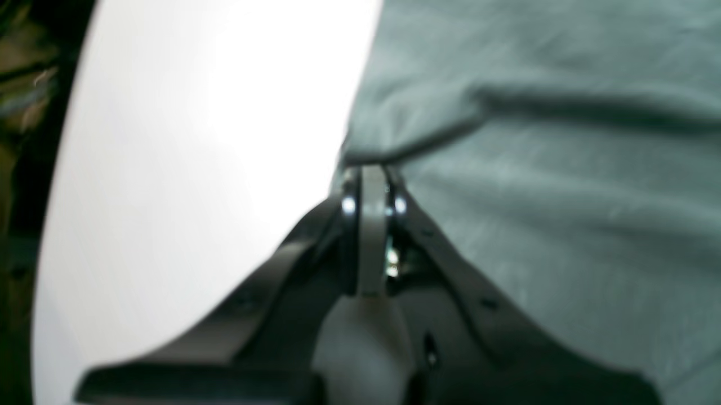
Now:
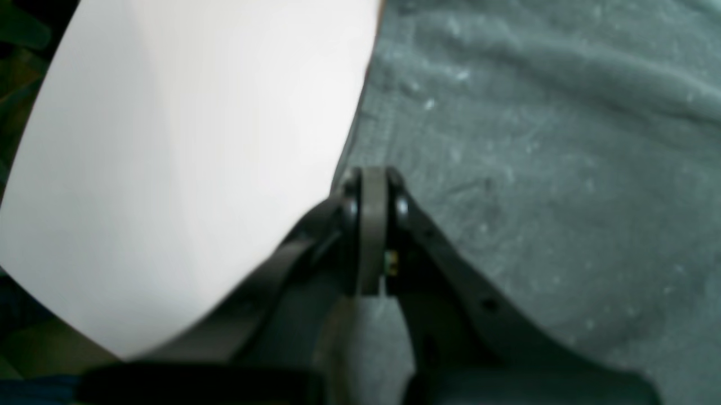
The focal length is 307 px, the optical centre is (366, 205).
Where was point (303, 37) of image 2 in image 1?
[170, 300]
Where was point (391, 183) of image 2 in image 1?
on the gripper
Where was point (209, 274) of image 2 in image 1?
out of view
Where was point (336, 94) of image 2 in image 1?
hidden
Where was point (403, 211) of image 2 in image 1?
on the gripper
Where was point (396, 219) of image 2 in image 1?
on the gripper
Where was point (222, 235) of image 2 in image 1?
out of view
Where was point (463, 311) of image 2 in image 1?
on the gripper
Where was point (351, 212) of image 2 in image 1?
on the gripper
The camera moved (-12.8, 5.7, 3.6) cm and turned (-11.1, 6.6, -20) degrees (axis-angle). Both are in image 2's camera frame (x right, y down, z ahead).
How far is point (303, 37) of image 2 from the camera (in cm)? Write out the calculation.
In image 1: (170, 300)
Lens distortion: small
With the camera's turn undone = (170, 300) rotated by (11.1, -6.6, 20) degrees = (109, 162)
Shift in x = 109 − 303 = -194 px
Pixels from centre = 109 − 366 = -257 px
Depth = (focal length × move right − pixels from centre × move ahead) ÷ shift = (307 × (-12.8) − (-257) × 3.6) ÷ (-194) = (-3929.6 − (-925.2)) ÷ (-194) = -3004.4 ÷ (-194) = 15.5 cm
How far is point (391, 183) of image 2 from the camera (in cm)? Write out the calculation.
In image 1: it moves with the camera, so can't triangulate
Depth by eye ≈ 10.5 cm
